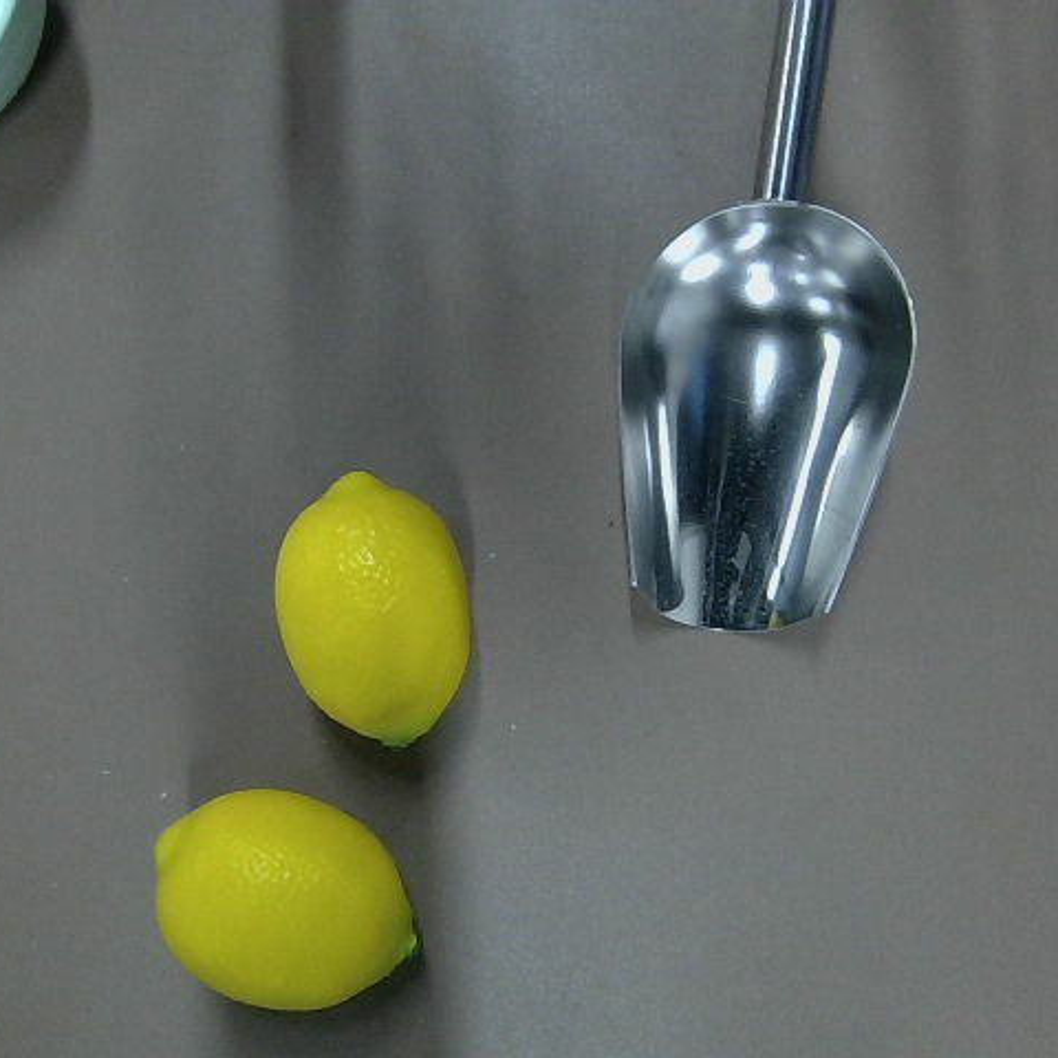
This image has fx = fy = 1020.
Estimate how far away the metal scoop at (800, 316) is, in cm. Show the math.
True size ≈ 9.3 cm
Endpoints: (627, 316), (913, 316)
Size in pixels = 913 - 627 = 286 px
Distance = focal length · true size / size in pixels = 1020 · 9.3 / 286 = 33.2 cm
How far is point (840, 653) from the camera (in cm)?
37.3
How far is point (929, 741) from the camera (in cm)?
37.1
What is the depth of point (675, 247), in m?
0.341
